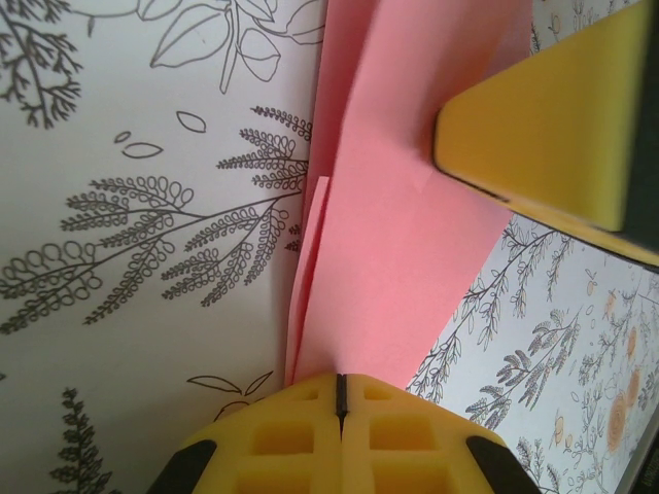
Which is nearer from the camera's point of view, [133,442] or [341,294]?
[133,442]

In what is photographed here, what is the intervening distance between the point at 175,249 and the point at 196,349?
1.9 centimetres

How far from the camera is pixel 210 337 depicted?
0.250 feet

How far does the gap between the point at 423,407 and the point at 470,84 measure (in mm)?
83

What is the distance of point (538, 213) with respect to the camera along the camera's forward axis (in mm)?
88

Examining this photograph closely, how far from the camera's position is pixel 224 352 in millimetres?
78

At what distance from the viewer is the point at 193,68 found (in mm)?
71

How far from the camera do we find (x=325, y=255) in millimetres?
90

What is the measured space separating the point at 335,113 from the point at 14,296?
0.07 meters

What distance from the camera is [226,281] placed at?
0.08 meters

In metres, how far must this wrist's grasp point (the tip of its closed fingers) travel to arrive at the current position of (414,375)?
0.03

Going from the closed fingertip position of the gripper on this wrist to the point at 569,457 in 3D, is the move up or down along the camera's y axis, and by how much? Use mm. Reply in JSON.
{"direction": "down", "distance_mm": 77}

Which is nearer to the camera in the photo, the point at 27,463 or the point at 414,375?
the point at 27,463

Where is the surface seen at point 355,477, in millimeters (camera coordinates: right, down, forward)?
(3, 31, 54)

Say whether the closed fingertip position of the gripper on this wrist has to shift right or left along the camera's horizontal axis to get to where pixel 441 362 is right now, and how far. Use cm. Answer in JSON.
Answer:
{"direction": "right", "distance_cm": 3.3}

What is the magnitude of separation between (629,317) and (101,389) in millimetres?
317

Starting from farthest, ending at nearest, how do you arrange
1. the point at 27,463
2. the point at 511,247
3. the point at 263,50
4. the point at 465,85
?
the point at 511,247
the point at 465,85
the point at 263,50
the point at 27,463

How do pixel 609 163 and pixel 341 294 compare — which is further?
pixel 341 294

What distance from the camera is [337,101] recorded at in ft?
0.29

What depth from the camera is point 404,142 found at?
0.316 feet

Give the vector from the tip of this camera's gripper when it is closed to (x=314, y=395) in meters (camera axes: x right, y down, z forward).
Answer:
(-0.006, -0.005, -0.013)

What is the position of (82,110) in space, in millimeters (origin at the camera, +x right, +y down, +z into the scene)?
(-38, -21, 61)

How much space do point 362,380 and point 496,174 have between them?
5.0 centimetres

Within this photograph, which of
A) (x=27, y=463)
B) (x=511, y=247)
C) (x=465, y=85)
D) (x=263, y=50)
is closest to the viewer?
(x=27, y=463)

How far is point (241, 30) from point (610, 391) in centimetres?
29.4

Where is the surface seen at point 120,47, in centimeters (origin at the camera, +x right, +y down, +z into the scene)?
(-3.4, -3.2, 6.3)

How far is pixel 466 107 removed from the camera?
8.3cm
